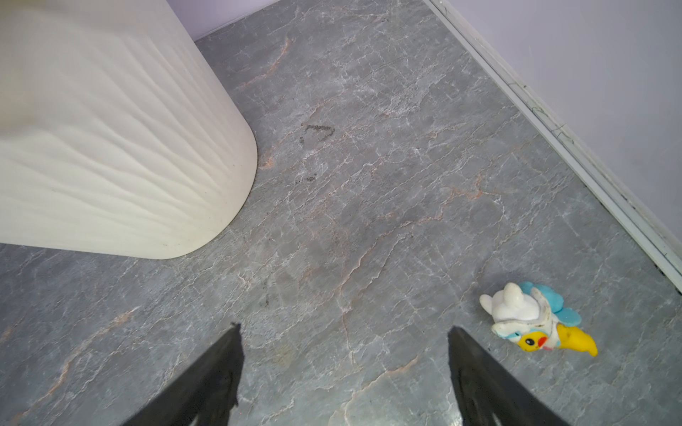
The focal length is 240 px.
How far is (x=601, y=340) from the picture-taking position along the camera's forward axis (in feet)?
0.664

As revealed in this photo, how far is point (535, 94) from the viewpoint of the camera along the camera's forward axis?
10.88 inches

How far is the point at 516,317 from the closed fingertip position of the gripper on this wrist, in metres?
0.163

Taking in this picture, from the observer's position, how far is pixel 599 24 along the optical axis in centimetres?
20.5

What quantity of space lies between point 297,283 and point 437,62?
32.7 centimetres

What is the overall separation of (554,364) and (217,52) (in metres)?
0.590

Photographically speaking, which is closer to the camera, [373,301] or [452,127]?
[373,301]

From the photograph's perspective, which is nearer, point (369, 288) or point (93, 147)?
point (93, 147)

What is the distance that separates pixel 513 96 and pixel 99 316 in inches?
22.04

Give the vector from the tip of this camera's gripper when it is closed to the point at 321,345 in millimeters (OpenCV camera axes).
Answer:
(-22, 80, 142)

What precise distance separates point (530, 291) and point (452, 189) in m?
0.115

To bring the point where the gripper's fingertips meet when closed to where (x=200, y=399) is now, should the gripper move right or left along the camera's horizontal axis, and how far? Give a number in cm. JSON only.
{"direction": "left", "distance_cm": 4.2}

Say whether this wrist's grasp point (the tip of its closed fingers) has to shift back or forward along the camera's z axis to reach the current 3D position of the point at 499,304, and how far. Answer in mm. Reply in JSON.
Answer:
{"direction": "forward", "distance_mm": 100}

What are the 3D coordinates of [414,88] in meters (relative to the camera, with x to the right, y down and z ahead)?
(0.094, -0.147, 0.323)

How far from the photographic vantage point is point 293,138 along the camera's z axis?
327 millimetres

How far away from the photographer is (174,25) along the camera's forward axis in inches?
7.45

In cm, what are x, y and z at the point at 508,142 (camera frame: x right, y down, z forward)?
(18.9, -6.8, 27.6)

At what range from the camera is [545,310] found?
0.177 meters

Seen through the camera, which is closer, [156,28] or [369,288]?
[156,28]

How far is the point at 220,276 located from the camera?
278mm

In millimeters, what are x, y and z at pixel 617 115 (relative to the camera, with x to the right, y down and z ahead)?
(249, -76, 218)

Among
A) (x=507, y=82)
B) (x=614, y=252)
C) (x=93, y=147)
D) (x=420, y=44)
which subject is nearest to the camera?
(x=93, y=147)

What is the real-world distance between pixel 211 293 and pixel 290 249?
10.2 centimetres

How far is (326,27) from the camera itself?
15.45 inches

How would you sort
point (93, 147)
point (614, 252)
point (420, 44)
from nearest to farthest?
point (93, 147) → point (614, 252) → point (420, 44)

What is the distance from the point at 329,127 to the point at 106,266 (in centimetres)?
33.6

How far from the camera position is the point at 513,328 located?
18.2cm
